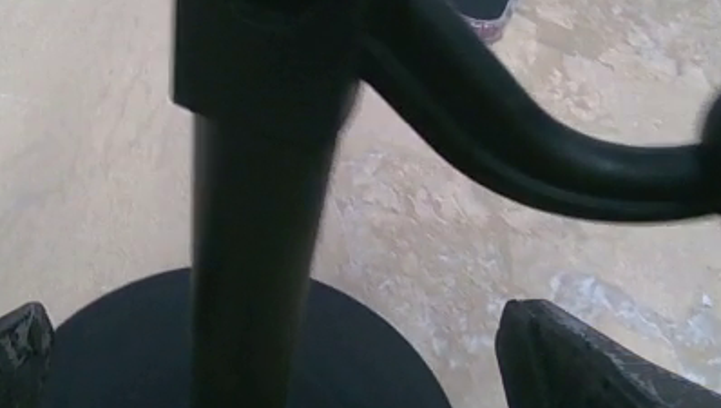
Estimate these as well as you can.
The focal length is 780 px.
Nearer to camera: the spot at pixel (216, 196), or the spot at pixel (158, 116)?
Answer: The spot at pixel (216, 196)
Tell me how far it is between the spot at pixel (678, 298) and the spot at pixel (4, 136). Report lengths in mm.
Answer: 213mm
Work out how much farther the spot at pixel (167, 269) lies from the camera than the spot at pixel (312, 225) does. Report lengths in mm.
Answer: 120mm
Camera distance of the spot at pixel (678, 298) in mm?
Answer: 240mm
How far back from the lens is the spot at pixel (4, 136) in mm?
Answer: 237mm
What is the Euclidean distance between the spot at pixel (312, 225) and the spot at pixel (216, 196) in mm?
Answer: 14mm
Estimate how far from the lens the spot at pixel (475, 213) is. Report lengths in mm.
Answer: 249mm
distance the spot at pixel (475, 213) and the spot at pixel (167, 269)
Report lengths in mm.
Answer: 97mm
